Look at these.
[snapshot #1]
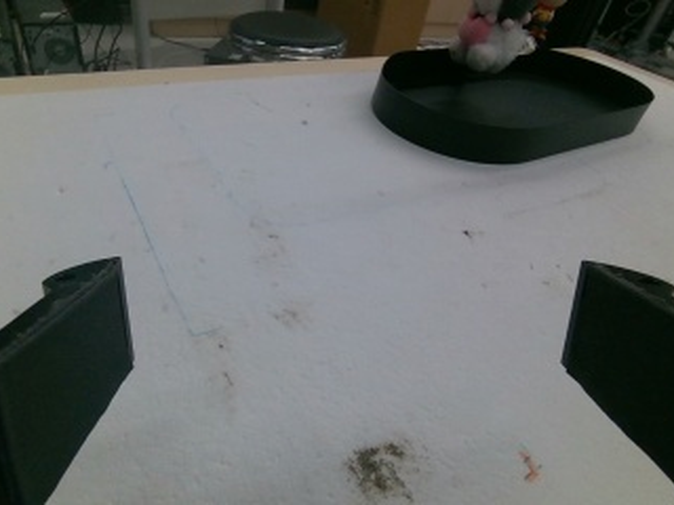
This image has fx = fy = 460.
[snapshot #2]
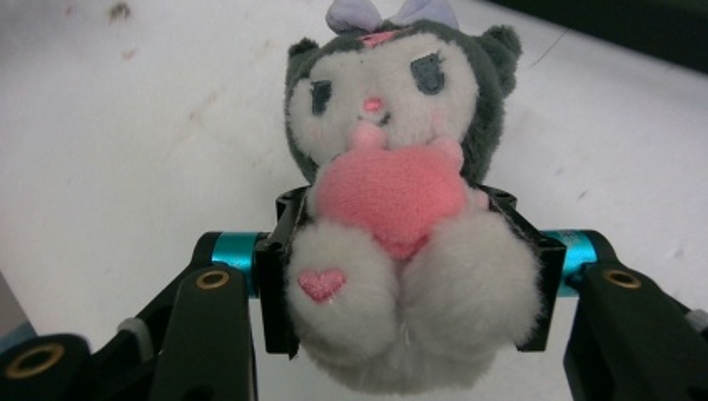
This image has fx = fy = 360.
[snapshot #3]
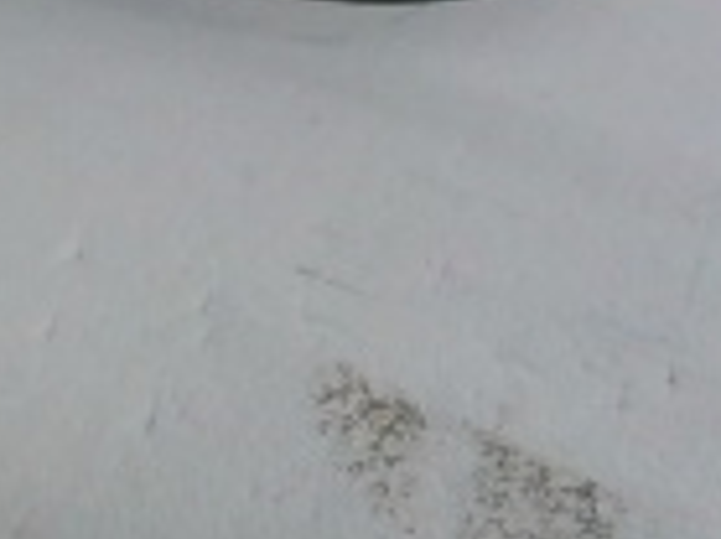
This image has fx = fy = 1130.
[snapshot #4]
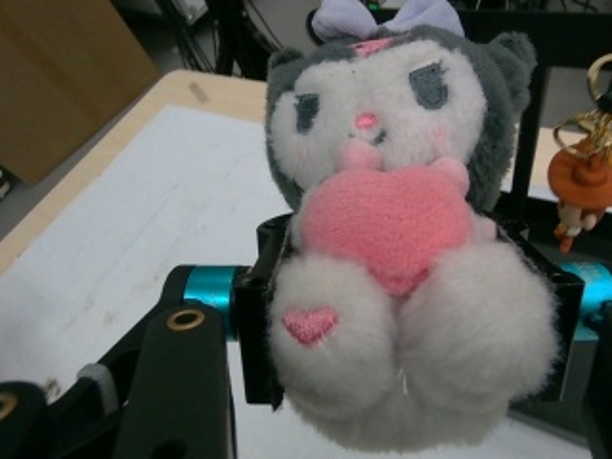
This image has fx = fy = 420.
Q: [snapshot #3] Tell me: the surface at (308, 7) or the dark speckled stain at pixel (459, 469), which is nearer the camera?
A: dark speckled stain at pixel (459, 469)
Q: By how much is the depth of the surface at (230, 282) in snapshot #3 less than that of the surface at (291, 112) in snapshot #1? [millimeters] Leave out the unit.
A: 174
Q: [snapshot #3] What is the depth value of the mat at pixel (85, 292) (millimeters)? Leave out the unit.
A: 209
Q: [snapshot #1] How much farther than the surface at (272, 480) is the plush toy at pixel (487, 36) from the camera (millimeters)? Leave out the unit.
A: 296
